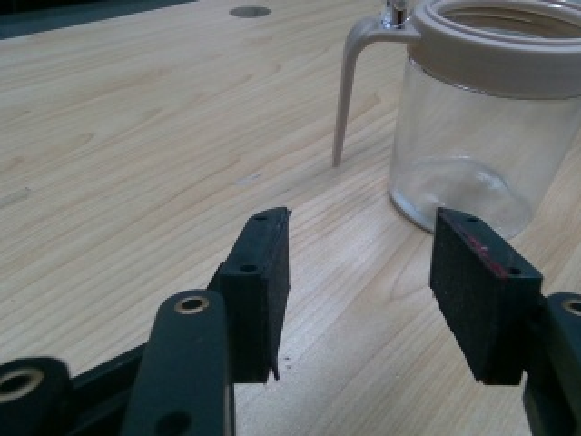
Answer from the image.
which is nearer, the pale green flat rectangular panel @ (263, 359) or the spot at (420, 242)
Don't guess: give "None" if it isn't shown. None
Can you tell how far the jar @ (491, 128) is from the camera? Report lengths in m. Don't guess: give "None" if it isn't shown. About 0.15 meters.
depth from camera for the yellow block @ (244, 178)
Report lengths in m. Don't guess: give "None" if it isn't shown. None
